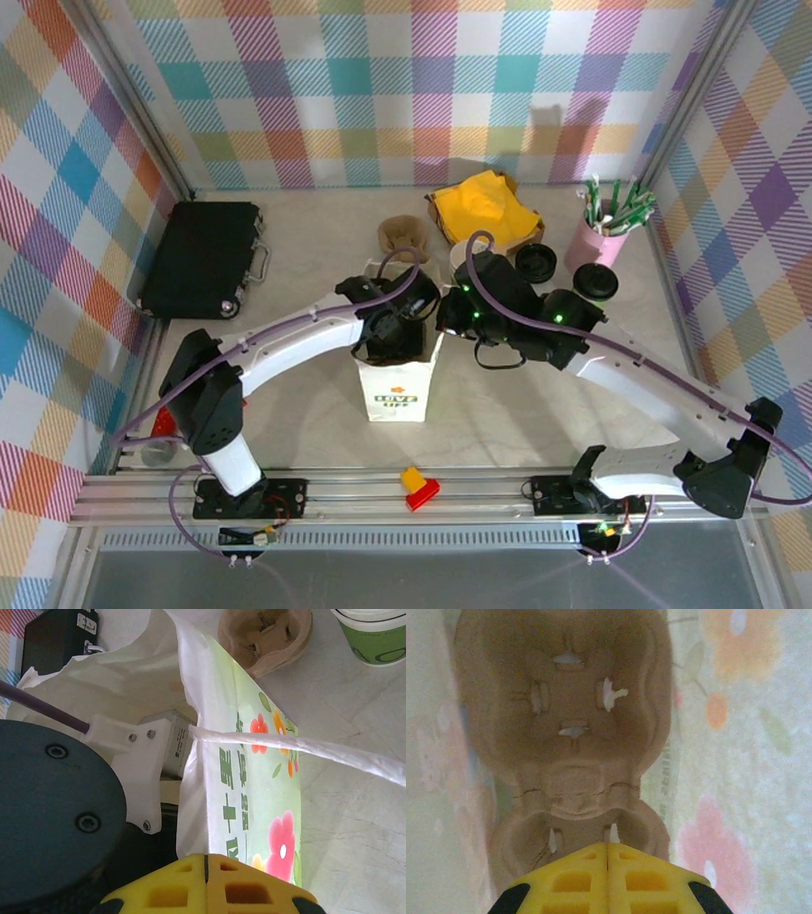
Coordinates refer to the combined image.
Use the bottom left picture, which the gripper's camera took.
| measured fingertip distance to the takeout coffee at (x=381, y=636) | 23.2 cm |
